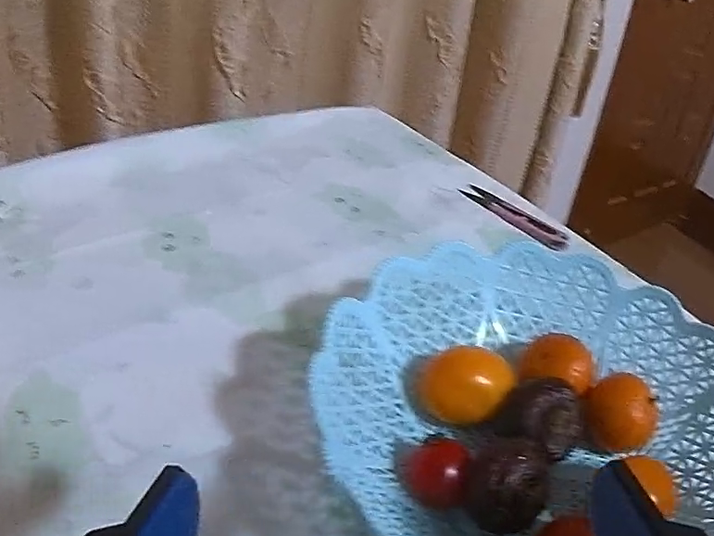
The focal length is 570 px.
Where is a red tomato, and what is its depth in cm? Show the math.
Pixel: (433, 471)
Edges: (428, 506), (440, 436)
Size in pixels = √((440 − 428)² + (506 − 436)²) = 71 px
True size ≈ 2.9 cm
Distance from the camera = focal length × true size ÷ size in pixels = 570 × 2.9 ÷ 71 = 23.3 cm
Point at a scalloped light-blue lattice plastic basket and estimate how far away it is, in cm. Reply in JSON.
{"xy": [458, 295], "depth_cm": 29.4}
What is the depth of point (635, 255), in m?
1.999
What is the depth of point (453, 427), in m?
0.260
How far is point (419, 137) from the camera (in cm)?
54.1
